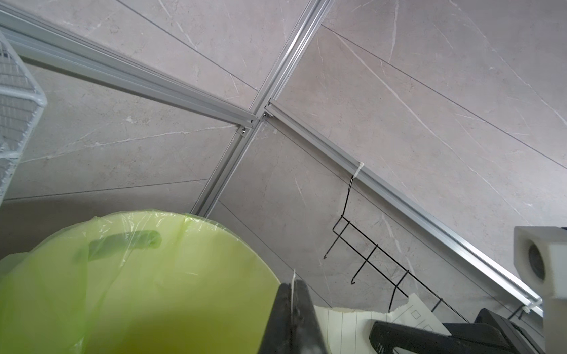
Prompt: Answer this for the image: point (53, 2) closer to the camera than point (403, 254)?
A) No
B) Yes
Response: B

Prompt: From point (447, 108), how far is point (254, 92)?
A) 424 millimeters
B) 213 millimeters
Response: A

Prompt: How far into the scene is point (447, 108), counting from the camera?
A) 138 millimeters
B) 248 millimeters
C) 446 millimeters
D) 802 millimeters
Response: C

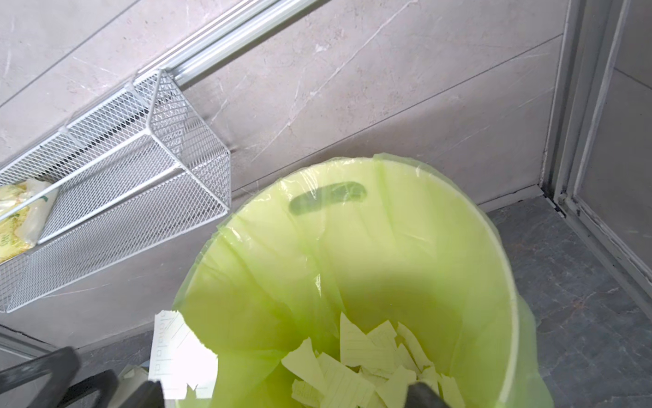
Prompt: Answer this for the image: point (645, 286) closer to the camera than point (217, 276)?
A) Yes
B) No
Response: B

Prompt: From point (43, 29), how far is point (217, 276)?
A) 300 millimeters
B) 152 millimeters
Response: A

Prompt: How far into the scene is point (148, 9), counting from the camera?
A) 199 millimeters
B) 303 millimeters
C) 463 millimeters
Response: B

